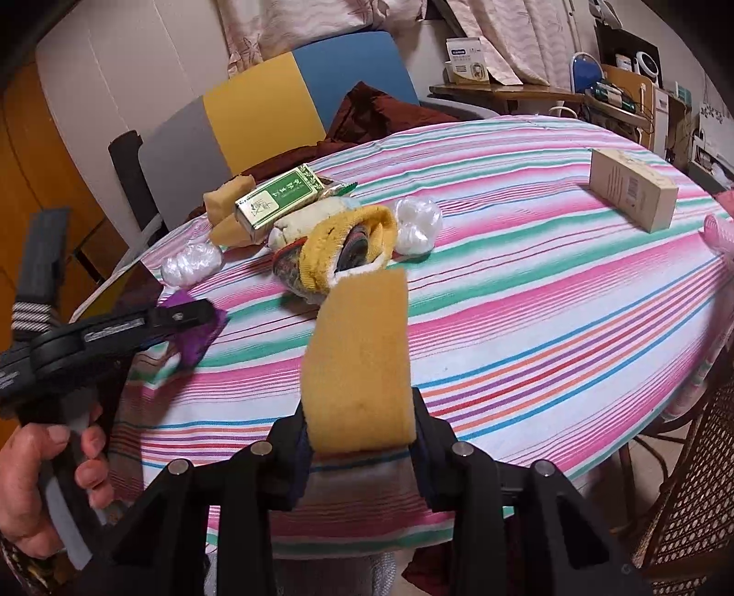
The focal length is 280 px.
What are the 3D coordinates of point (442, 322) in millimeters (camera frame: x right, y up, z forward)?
(48, -2, 158)

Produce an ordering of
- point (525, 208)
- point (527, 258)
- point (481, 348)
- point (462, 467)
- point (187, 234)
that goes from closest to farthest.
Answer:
1. point (462, 467)
2. point (481, 348)
3. point (527, 258)
4. point (525, 208)
5. point (187, 234)

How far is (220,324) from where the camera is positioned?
0.212 meters

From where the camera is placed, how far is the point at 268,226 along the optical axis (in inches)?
7.88

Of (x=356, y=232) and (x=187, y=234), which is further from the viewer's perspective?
(x=187, y=234)

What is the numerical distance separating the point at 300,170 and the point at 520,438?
0.793 ft

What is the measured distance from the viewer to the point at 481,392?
127 mm

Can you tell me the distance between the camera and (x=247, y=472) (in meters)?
0.065

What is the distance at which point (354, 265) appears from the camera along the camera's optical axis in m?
0.160

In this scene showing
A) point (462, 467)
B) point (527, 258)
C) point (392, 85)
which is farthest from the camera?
point (392, 85)

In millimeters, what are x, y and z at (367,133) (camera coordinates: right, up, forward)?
(23, 600, 762)

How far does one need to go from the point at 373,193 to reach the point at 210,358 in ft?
0.808

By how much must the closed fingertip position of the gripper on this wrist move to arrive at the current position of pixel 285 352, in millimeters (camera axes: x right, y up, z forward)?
(-50, 16, 48)

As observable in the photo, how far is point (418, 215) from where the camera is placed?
0.186 metres

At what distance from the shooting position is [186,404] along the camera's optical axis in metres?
0.170

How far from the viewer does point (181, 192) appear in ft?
2.878

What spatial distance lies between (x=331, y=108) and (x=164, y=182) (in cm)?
72.4

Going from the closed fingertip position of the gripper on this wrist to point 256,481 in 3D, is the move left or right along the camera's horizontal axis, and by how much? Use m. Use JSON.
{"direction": "left", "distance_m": 0.029}

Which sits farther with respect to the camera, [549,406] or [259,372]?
[259,372]

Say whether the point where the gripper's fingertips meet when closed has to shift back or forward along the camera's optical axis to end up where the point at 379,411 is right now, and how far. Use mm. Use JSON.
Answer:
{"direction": "back", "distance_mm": 52}

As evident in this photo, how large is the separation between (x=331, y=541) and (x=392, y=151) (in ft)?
1.565

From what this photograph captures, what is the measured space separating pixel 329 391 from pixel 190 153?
3.832ft

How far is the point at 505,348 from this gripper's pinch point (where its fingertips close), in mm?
80

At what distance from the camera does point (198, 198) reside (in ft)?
2.970

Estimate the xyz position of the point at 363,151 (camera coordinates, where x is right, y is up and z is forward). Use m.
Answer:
(0.005, 0.295, 0.428)

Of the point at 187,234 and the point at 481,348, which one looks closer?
the point at 481,348

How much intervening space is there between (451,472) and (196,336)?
198 millimetres
